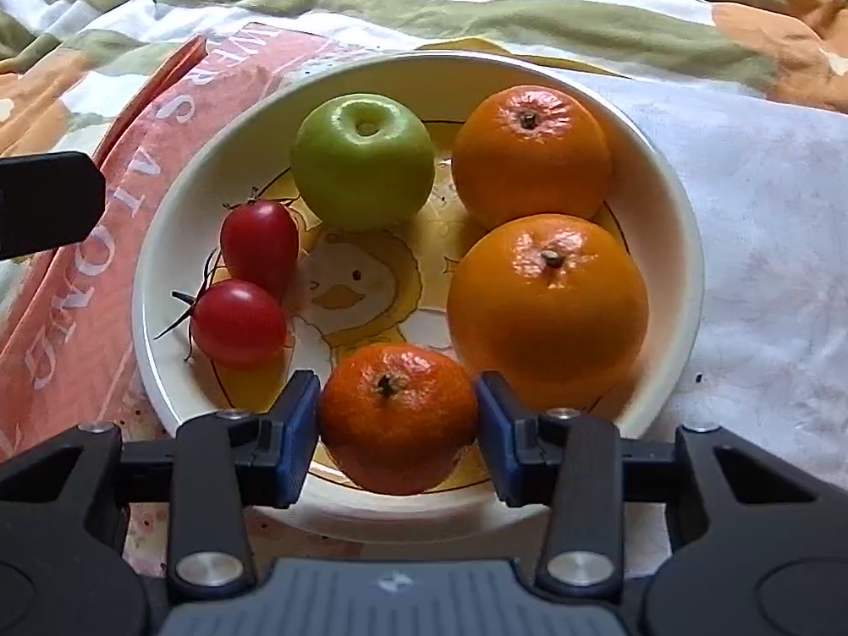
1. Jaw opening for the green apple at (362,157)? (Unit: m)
0.052
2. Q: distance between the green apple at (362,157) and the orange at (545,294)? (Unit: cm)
8.3
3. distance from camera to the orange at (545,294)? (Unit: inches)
6.7
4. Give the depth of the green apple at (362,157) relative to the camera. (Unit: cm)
21.7
